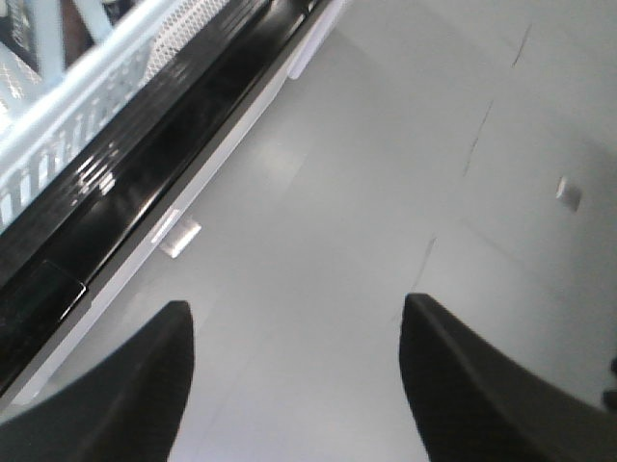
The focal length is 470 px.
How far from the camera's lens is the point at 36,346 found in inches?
12.34

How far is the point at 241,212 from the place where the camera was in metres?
1.308

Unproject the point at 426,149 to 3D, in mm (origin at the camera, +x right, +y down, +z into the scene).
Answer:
(451, -212, 1666)

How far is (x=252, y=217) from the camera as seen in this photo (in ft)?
4.310

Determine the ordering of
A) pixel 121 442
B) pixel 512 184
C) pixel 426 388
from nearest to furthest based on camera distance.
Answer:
pixel 121 442
pixel 426 388
pixel 512 184

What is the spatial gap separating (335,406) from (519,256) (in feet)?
2.861

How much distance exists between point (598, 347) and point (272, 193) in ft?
4.135

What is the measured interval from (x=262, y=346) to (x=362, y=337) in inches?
11.42

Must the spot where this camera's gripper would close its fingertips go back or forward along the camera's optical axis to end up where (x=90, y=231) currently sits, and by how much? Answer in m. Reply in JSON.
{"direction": "forward", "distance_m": 0.229}

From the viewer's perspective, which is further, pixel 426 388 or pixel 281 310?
pixel 281 310

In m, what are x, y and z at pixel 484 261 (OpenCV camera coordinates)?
(0.621, 0.171, 1.589)

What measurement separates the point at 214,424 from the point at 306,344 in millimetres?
296

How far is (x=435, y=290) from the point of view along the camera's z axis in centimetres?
147.1

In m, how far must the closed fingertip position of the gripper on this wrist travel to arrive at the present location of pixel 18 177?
0.237

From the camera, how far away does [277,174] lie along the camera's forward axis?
54.92 inches

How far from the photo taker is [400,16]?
186.8cm

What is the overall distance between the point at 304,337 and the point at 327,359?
85 mm

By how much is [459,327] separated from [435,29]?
2044 millimetres

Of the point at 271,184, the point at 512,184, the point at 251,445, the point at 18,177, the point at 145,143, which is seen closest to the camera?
the point at 18,177

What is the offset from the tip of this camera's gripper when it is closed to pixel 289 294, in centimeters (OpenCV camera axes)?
(-2.1, 19.6, 115.8)

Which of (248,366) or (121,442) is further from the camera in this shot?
(248,366)

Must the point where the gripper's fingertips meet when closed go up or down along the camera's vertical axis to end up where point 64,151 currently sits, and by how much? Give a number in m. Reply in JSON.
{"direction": "up", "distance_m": 0.071}

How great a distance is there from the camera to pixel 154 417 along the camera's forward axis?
9.0cm

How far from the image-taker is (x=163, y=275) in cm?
116.6

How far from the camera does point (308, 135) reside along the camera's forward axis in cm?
149.1

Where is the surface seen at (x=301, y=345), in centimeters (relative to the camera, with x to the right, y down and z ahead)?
(1.0, 35.2, 124.2)

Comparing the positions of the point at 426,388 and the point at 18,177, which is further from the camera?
the point at 18,177
